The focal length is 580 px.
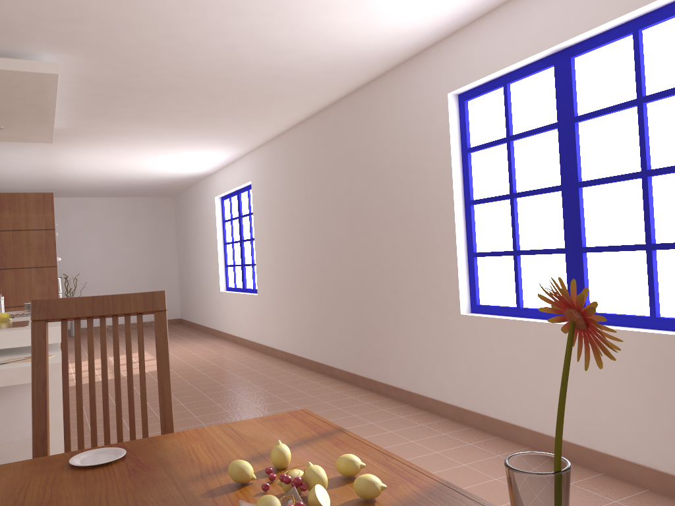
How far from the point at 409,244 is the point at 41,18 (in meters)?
2.68

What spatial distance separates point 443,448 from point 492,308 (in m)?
0.90

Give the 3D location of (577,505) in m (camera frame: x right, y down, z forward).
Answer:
(1.03, 1.08, 2.51)

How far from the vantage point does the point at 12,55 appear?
12.0 feet

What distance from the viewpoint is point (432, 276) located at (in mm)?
4034

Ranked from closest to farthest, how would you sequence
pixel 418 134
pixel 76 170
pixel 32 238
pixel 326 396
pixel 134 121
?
pixel 418 134 < pixel 326 396 < pixel 134 121 < pixel 32 238 < pixel 76 170

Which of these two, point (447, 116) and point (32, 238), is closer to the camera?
point (447, 116)

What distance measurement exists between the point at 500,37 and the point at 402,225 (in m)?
1.50

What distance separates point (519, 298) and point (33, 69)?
10.6ft

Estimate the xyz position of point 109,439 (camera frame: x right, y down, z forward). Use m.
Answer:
(-0.58, 0.48, 1.50)

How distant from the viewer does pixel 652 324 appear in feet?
8.79

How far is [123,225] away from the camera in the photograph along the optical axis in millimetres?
11105

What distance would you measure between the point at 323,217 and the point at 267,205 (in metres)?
1.52

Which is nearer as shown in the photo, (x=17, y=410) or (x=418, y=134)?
(x=17, y=410)

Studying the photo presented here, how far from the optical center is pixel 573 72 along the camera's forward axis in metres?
3.02

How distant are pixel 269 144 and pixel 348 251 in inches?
86.7

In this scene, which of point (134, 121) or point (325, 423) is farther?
point (134, 121)

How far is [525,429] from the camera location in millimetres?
3299

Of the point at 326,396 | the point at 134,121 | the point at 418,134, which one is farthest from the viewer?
the point at 134,121

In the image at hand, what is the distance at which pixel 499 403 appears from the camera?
3488 millimetres

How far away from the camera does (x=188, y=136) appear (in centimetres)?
622

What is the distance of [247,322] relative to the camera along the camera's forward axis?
25.4ft

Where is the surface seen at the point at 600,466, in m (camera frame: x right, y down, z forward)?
(1.29, 1.04, 2.85)
